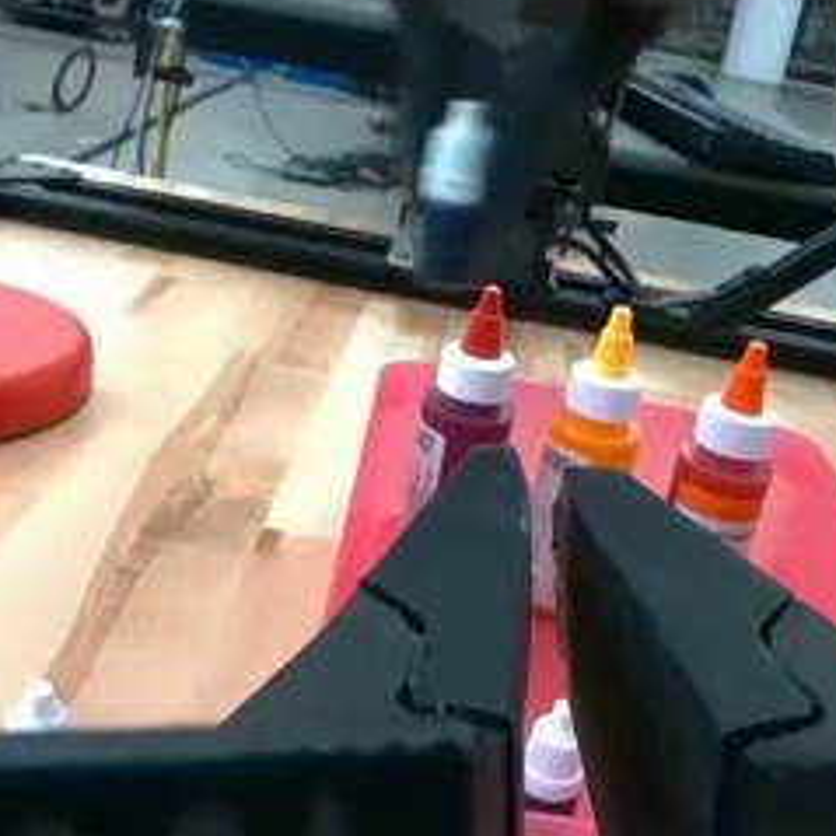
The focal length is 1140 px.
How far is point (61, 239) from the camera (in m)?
0.75
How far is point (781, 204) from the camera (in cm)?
96.9
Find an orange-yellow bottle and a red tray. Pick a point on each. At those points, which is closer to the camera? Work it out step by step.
Orange-yellow bottle: at (592, 428), depth ≈ 42.1 cm
Red tray: at (816, 550), depth ≈ 47.9 cm
Comparison: 42.1 < 47.9
Answer: orange-yellow bottle
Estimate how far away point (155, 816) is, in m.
0.03
